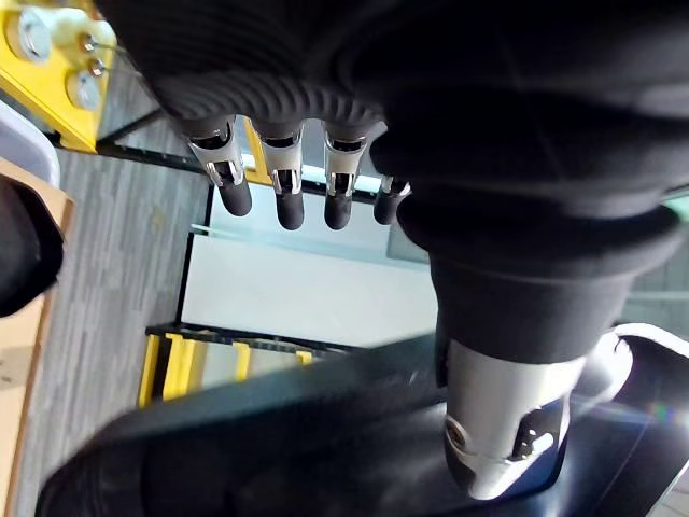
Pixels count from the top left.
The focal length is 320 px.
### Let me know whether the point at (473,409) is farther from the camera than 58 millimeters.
yes

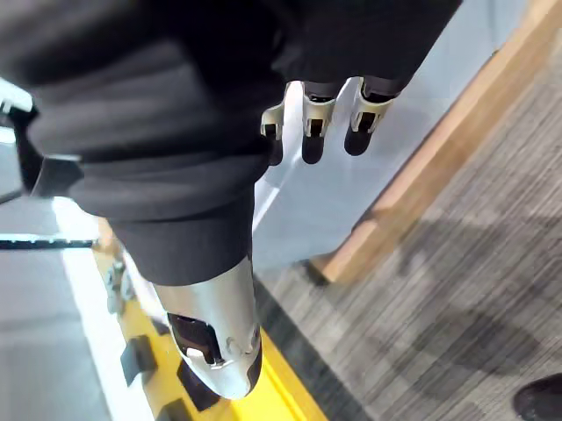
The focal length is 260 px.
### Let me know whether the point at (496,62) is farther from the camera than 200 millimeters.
yes

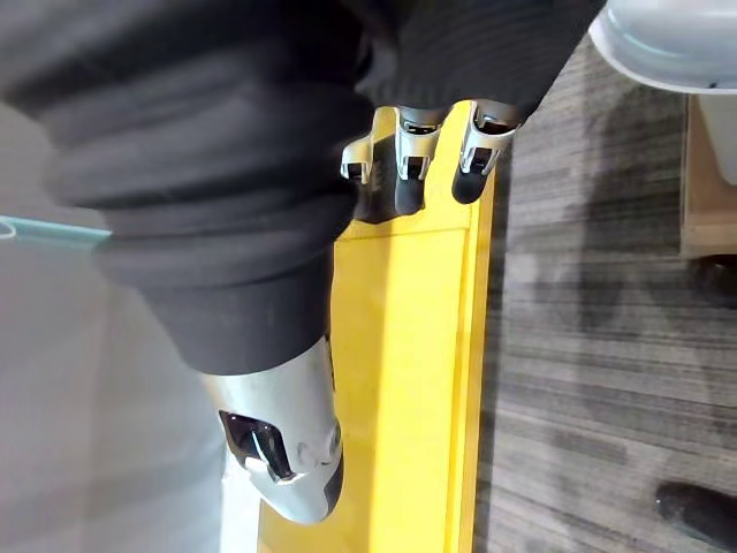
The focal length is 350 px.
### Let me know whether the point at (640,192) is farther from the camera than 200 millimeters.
yes

